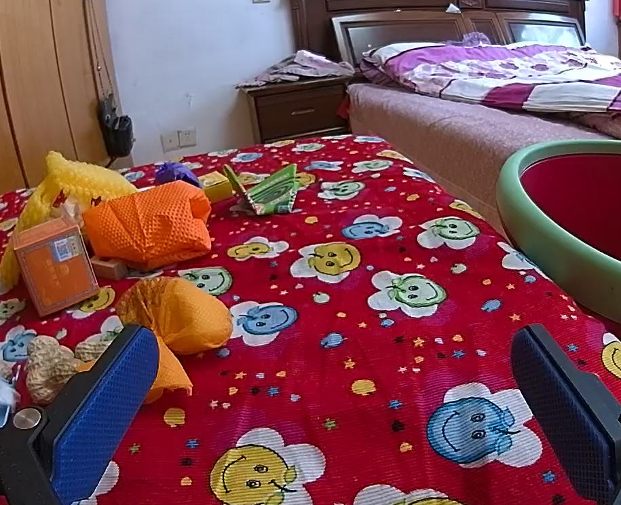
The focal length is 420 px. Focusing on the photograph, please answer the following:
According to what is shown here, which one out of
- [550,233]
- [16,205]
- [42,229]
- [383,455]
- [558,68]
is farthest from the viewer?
[558,68]

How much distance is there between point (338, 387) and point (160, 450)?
0.230 ft

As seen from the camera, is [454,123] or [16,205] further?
[454,123]

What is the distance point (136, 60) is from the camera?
174.5 cm

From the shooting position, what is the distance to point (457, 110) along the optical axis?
1113 mm

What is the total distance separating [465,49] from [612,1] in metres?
1.938

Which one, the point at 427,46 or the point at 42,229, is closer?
the point at 42,229

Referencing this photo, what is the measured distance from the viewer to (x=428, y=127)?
44.37 inches

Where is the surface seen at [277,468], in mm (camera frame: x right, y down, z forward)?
(-12, 71, 124)

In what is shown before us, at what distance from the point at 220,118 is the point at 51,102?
106.4cm

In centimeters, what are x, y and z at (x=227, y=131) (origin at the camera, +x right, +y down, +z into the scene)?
(-42.2, -59.4, 200.2)

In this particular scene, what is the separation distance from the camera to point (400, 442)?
12.4 cm

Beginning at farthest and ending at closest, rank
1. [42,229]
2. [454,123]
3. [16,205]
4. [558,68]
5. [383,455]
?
[558,68]
[454,123]
[16,205]
[42,229]
[383,455]

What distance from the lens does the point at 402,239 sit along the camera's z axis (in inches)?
9.31

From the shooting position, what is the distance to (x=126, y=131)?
1523 mm

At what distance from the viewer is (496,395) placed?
13.0cm

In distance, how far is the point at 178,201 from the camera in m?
0.258

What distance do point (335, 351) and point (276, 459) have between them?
0.183 feet

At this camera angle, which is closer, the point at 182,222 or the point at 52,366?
the point at 52,366

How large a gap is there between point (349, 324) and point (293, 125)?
166.1cm

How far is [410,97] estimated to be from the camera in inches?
53.99

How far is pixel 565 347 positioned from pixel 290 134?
67.45 inches

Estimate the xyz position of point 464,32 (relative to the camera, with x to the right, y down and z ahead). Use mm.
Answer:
(819, -1163, 1913)
